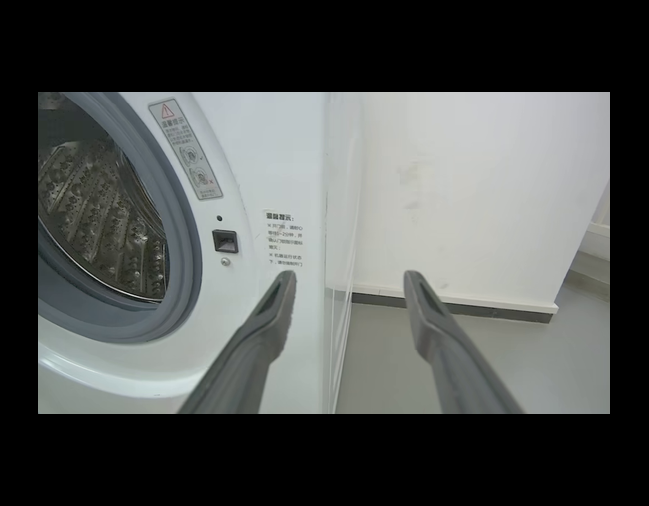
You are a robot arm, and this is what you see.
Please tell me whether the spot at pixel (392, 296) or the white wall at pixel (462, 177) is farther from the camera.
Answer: The spot at pixel (392, 296).
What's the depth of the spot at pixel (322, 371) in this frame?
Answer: 305 millimetres.
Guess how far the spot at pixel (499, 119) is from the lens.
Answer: 672 millimetres.
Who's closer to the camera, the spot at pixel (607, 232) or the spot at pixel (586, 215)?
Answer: The spot at pixel (586, 215).
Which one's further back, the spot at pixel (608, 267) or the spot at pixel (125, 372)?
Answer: The spot at pixel (608, 267).
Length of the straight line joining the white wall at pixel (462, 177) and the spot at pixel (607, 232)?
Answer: 955 millimetres.
